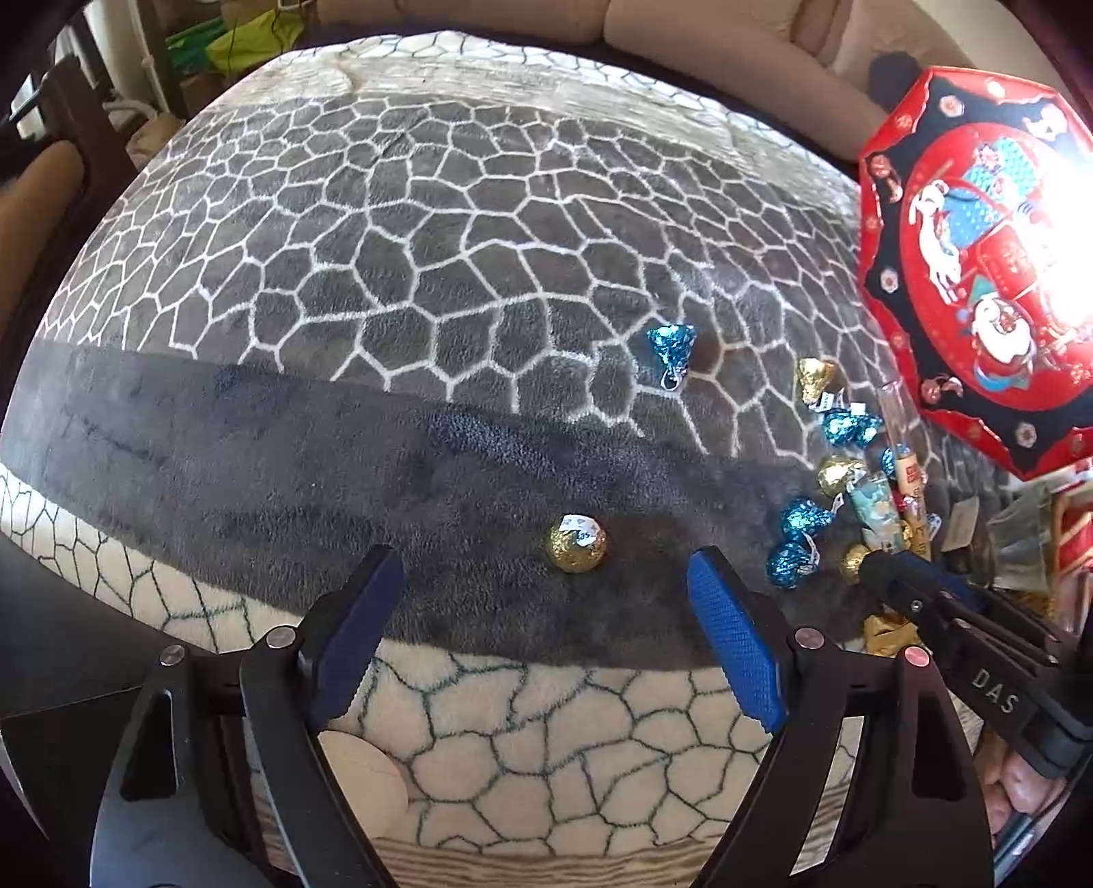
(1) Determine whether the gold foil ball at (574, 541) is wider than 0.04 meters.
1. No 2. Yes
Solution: 1
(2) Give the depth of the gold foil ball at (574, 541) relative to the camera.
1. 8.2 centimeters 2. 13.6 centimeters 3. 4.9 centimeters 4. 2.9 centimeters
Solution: 2
